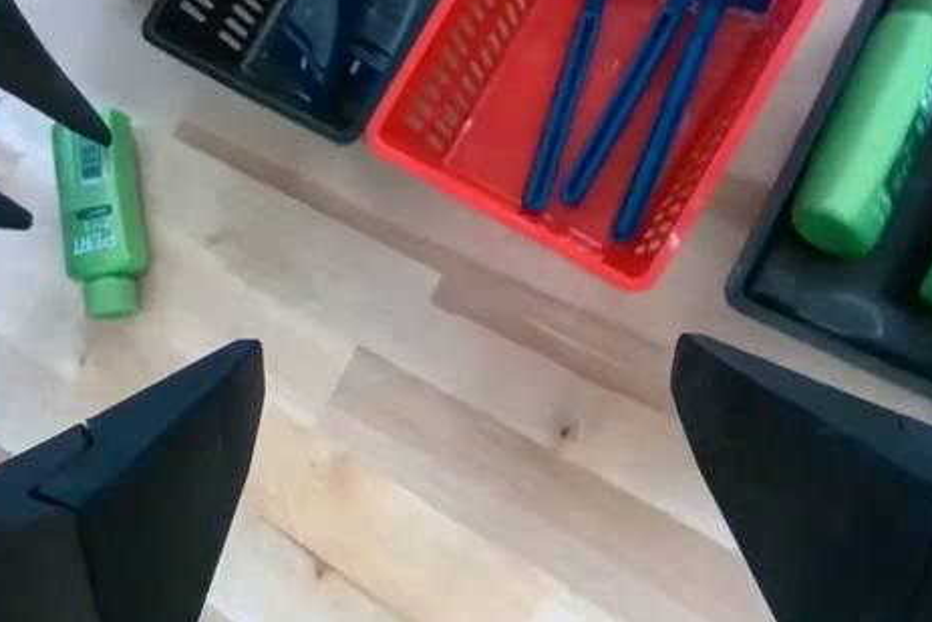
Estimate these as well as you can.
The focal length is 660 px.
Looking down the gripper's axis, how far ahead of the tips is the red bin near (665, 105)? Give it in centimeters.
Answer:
16.3 centimeters.
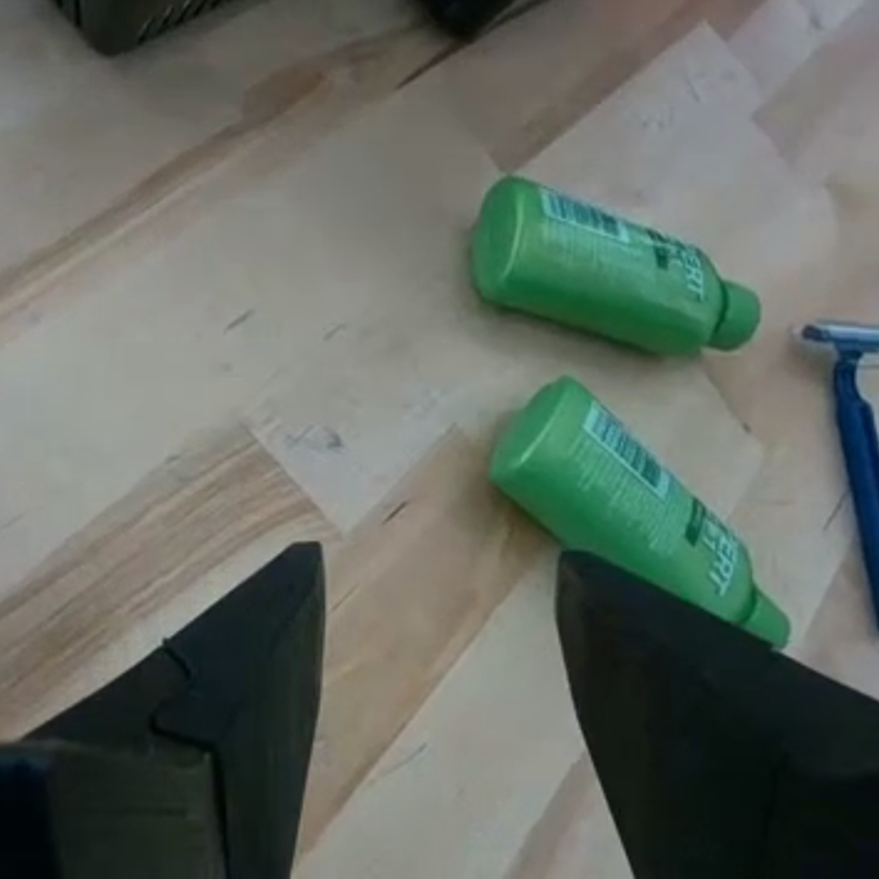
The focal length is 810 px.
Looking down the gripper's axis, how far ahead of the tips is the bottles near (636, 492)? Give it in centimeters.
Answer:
9.9 centimeters.
